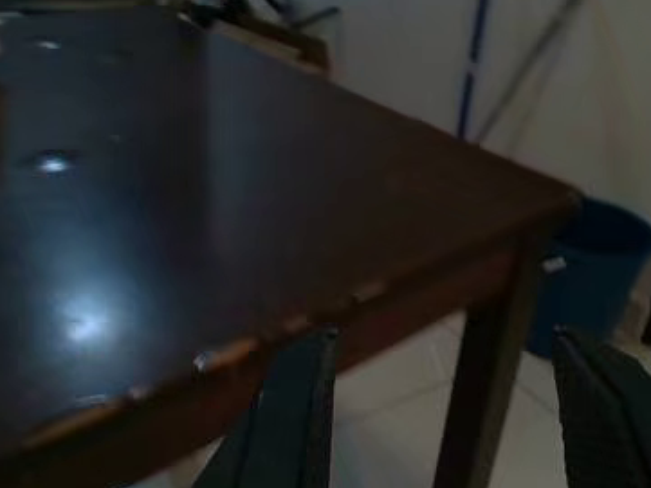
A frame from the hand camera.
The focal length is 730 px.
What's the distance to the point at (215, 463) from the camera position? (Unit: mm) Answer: 78 millimeters
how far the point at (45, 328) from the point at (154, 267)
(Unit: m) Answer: 0.074 meters
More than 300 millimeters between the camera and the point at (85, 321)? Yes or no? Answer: yes
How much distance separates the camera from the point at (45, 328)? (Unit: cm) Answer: 37.4 centimeters
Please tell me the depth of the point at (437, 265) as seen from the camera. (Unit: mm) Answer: 446 millimeters
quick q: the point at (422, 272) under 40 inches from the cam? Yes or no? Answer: yes
